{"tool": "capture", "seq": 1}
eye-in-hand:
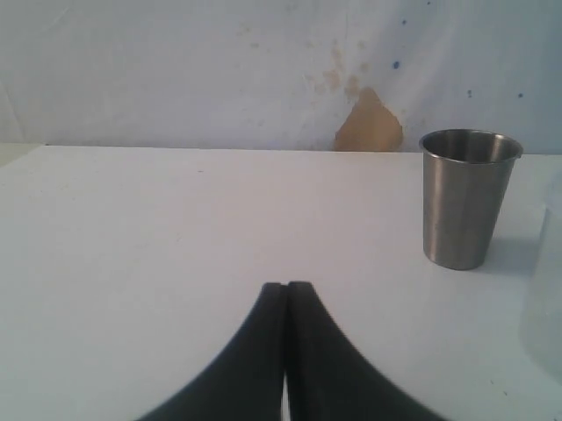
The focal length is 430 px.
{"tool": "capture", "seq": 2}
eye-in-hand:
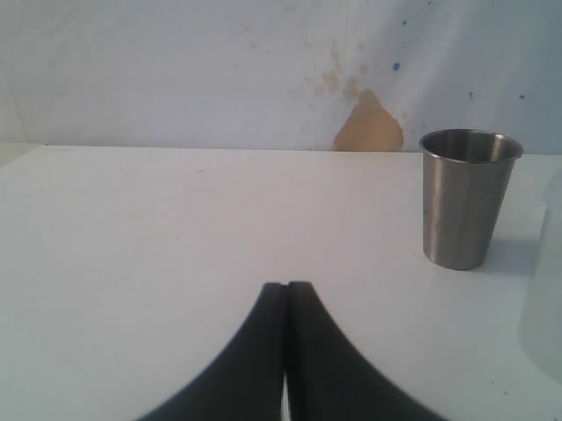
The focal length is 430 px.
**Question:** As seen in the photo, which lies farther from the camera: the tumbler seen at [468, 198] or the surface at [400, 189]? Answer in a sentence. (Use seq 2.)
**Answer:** Between the tumbler seen at [468, 198] and the surface at [400, 189], the object deeper in the scene is the surface at [400, 189].

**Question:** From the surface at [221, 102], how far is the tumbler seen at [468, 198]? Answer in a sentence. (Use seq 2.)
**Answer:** The direct distance between the surface at [221, 102] and the tumbler seen at [468, 198] works out to 442 mm.

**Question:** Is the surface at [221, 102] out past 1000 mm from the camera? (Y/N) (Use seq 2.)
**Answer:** N

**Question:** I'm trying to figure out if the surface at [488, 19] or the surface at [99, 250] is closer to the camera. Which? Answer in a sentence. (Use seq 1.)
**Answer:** Of the surface at [488, 19] and the surface at [99, 250], the camera is closer to the surface at [99, 250].

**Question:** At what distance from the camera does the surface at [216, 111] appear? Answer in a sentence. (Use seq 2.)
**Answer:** The distance between the lens and the surface at [216, 111] is 716 mm.

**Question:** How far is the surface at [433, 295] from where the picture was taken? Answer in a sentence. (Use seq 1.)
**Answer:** The camera is separated from the surface at [433, 295] by 400 mm.

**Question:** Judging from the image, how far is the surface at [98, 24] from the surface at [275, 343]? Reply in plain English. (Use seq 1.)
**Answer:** Straight-line distance, the surface at [98, 24] to the surface at [275, 343]: 693 mm.

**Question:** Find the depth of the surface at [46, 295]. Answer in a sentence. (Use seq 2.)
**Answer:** From the lens, the surface at [46, 295] is about 424 mm away.

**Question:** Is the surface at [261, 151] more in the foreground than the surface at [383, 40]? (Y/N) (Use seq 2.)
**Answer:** N

